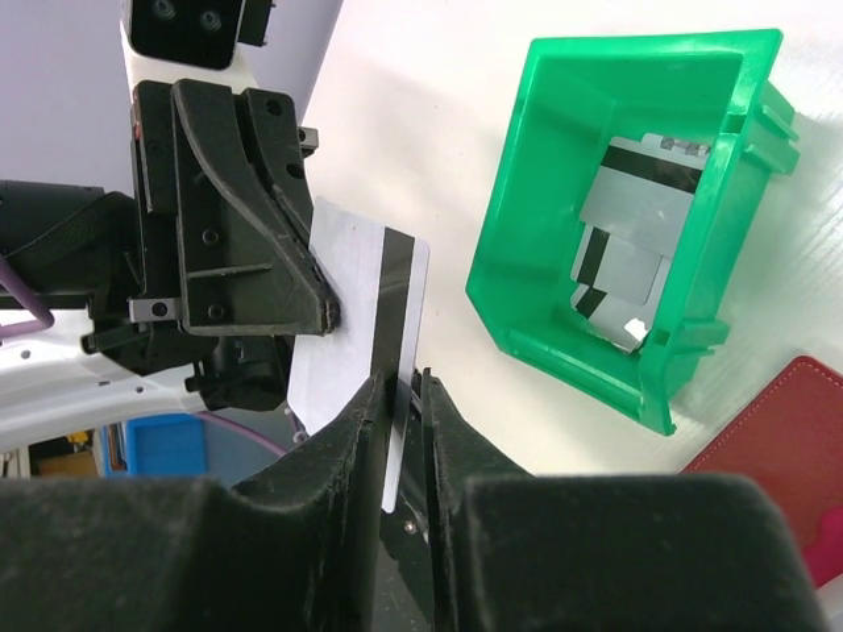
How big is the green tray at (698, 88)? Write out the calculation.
True span ≈ 17.6 cm
Edge pixels: (586, 391), (681, 36)
Span in the image = sqrt((681 - 586)^2 + (391 - 36)^2) = 367 px
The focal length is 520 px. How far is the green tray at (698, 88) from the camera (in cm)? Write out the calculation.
Depth = focal length * true span / span in the image = 520 * 17.6 / 367 = 24.9 cm
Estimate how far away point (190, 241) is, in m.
0.194
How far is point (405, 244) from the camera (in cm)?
13.9
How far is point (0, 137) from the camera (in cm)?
51.6
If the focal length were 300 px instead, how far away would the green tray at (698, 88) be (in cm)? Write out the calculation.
Depth = focal length * true span / span in the image = 300 * 17.6 / 367 = 14.4 cm
